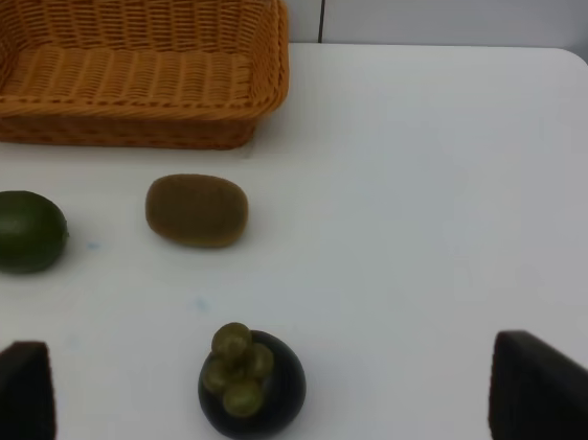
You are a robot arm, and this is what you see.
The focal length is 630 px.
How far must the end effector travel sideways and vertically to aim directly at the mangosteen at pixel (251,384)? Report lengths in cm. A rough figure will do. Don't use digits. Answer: Left by zero centimetres, down by fifteen centimetres.
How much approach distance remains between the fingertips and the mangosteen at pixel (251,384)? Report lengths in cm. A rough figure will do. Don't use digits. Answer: Eighteen centimetres.
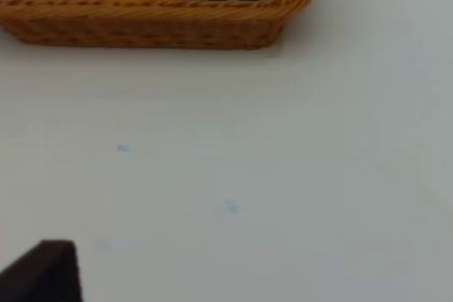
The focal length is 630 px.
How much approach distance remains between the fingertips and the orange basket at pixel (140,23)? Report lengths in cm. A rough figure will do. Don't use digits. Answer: Thirty-five centimetres.
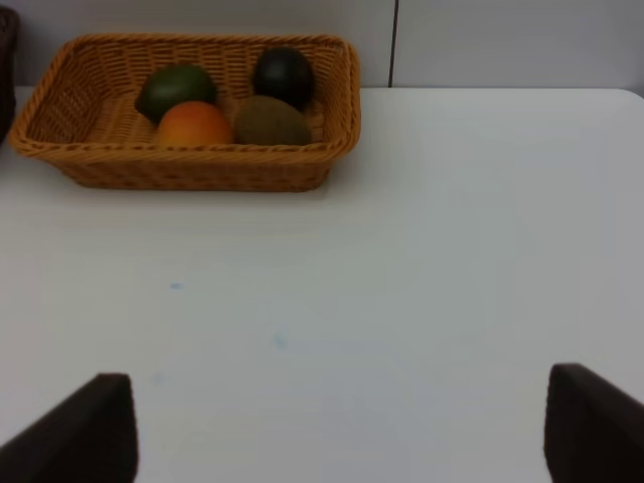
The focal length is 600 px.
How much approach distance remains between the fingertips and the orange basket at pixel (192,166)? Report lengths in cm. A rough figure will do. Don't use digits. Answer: Thirty-five centimetres.
